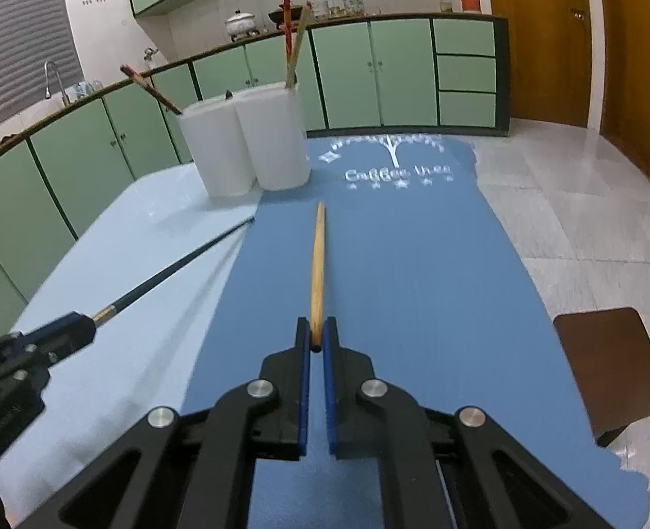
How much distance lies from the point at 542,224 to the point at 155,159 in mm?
2075

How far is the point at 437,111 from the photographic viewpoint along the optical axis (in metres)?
1.704

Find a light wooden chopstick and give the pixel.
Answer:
(318, 264)

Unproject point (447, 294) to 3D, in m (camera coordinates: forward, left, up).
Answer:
(0.220, -0.089, -0.022)

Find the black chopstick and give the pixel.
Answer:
(180, 264)

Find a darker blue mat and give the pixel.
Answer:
[392, 274]

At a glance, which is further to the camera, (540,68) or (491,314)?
(540,68)

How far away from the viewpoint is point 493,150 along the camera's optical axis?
1.542 m

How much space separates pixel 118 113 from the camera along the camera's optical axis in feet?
4.358

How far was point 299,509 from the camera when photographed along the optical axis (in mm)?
126

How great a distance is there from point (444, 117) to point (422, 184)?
5.640 feet

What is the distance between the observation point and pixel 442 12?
1.282 metres

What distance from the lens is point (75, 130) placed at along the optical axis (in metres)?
1.096

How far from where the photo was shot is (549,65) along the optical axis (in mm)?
1588

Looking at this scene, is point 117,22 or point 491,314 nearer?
point 491,314

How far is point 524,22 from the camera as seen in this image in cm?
143.7

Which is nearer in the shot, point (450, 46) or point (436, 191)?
point (436, 191)

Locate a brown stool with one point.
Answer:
[614,367]

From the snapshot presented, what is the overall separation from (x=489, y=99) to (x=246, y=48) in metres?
1.586

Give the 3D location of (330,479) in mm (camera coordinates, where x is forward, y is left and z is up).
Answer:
(137, -4, -112)

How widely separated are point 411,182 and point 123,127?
1.738m
